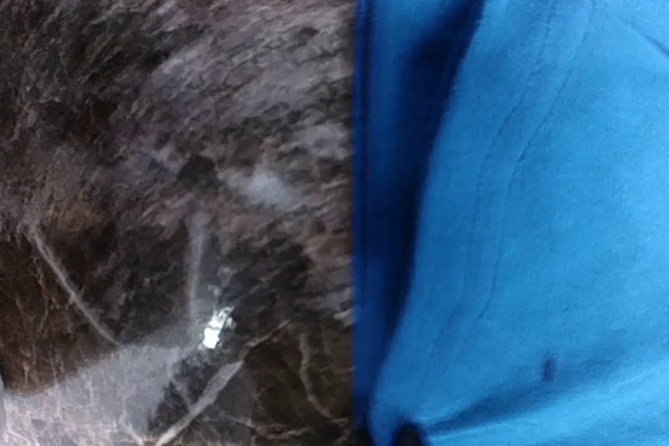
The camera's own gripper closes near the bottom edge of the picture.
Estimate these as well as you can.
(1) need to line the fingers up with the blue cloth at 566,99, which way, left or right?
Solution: right
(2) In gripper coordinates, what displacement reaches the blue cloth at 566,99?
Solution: 35 mm right / 79 mm up / 15 mm forward
